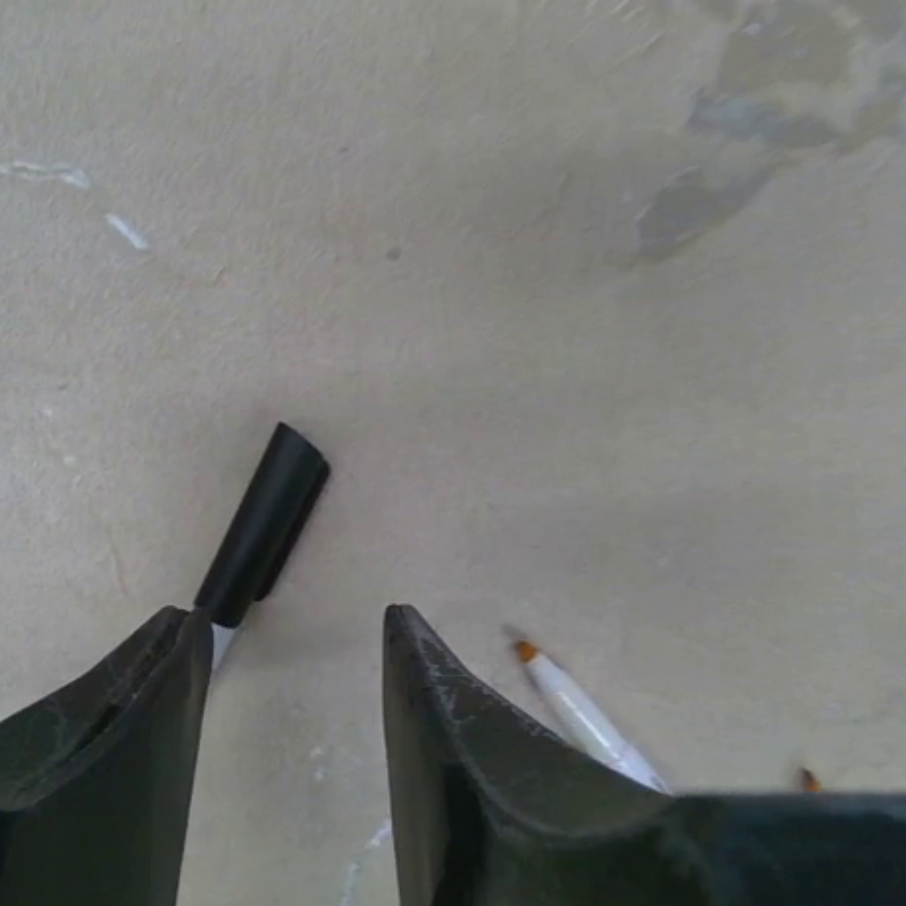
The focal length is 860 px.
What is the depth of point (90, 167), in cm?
16.7
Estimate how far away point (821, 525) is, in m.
0.192
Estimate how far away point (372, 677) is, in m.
0.186
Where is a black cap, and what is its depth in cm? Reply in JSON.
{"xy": [264, 523], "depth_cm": 17.4}
